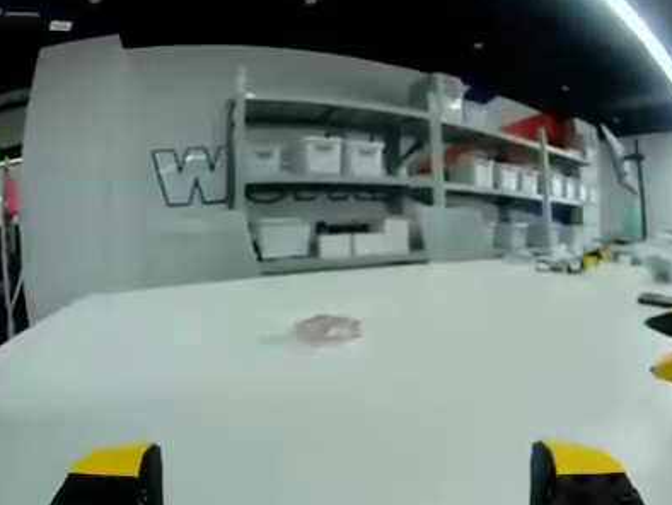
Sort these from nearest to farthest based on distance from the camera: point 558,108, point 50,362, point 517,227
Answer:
1. point 50,362
2. point 517,227
3. point 558,108

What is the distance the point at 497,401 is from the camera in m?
0.253

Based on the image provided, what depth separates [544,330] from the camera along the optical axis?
1.439ft

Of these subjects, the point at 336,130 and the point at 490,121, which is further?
the point at 490,121

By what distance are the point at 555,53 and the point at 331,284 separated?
3.764 m

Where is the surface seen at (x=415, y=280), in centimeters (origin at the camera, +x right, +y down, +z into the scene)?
(22.1, 7.7, 98.9)

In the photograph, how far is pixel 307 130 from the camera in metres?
2.944

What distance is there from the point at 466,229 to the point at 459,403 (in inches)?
58.75

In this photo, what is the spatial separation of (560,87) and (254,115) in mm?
3721

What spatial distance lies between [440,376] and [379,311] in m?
0.303

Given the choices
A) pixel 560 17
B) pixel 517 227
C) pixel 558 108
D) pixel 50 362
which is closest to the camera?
pixel 50 362

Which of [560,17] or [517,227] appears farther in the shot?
[517,227]

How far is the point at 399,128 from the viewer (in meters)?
3.186

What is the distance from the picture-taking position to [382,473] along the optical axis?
17.8 centimetres

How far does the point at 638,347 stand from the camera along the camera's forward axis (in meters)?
0.315

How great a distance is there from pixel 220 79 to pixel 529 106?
3.962m

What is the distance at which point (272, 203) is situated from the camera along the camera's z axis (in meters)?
2.931

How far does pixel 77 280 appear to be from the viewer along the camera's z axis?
2.223 meters

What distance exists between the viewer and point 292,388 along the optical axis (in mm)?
309

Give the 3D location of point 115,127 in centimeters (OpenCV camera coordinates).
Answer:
(-173.8, -103.7, 235.5)

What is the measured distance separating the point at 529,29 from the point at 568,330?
349.1 centimetres

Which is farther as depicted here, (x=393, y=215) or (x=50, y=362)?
(x=393, y=215)

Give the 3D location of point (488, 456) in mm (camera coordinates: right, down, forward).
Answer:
(94, 123, 182)
